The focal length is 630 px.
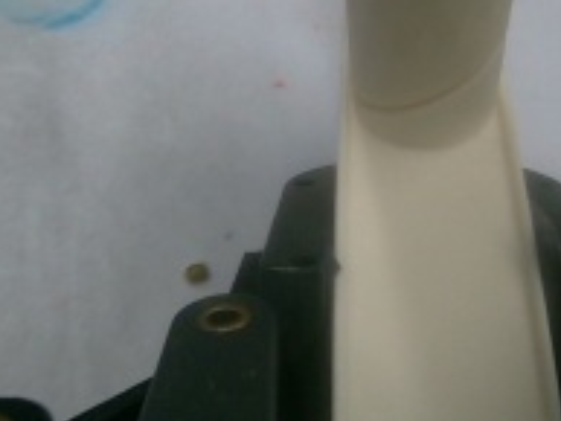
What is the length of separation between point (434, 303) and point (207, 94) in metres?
0.13

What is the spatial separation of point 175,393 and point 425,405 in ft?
0.10

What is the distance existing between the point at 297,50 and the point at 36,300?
11.5 cm

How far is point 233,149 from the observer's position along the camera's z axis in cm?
18.6

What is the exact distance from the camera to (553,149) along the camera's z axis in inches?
8.45

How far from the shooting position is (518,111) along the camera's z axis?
8.75 inches

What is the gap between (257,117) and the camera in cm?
19.4

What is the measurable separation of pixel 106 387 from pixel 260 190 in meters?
0.07

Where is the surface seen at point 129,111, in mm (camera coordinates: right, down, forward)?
(-42, -28, 185)

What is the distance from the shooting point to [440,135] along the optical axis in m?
0.09

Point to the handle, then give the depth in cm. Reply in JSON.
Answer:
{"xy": [443, 335], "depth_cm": 7.9}

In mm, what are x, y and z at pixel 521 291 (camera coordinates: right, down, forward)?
(32, 11, 80)

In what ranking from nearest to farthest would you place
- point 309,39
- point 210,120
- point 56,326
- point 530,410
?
point 530,410, point 56,326, point 210,120, point 309,39

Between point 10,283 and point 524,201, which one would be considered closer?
point 524,201

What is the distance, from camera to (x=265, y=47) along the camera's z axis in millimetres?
212

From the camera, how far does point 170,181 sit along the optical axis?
175 millimetres

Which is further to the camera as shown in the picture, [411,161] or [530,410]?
[411,161]

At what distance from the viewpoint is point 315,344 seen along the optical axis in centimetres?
8.0
